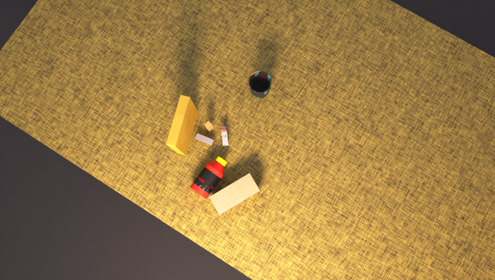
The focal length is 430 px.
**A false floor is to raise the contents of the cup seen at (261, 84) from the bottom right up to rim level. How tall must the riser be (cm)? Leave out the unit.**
6

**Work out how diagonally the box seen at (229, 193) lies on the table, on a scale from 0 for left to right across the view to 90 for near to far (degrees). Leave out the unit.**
31

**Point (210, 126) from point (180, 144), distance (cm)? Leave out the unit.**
12

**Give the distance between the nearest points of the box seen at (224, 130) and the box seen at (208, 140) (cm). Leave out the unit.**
2

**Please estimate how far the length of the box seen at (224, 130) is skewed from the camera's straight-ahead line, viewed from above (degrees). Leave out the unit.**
3

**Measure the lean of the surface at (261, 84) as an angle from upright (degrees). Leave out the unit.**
89

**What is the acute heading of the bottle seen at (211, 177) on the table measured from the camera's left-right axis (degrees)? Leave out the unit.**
54

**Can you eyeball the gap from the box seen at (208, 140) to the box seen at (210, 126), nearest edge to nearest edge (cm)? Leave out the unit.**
2

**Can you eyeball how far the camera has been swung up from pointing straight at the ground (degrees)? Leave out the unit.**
10

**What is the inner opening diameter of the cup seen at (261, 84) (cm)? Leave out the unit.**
6

